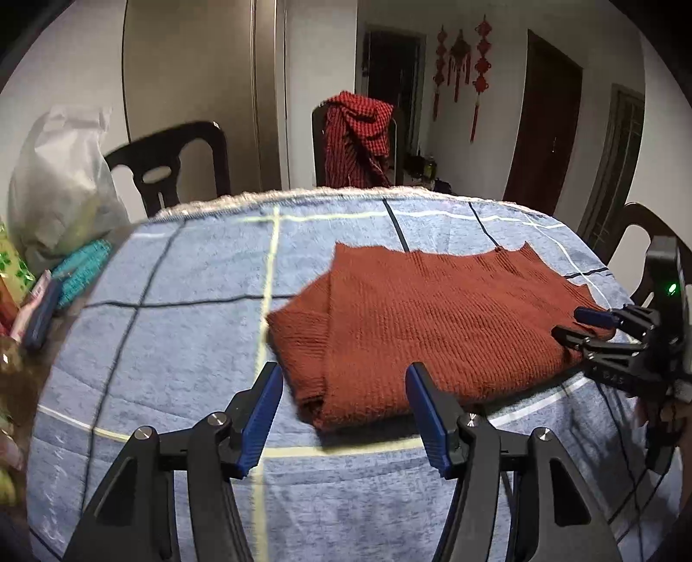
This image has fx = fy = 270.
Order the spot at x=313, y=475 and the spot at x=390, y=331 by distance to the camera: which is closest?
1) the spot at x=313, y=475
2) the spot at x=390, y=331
1
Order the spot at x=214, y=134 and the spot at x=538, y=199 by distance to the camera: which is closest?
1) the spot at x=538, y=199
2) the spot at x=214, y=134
2
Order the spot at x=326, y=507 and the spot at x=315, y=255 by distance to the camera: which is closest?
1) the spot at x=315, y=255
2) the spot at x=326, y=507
2
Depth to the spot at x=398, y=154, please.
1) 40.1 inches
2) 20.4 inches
1
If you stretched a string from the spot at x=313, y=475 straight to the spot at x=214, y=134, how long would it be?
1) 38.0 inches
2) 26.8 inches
2
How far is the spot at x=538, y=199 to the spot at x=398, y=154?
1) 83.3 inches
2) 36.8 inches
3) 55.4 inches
1
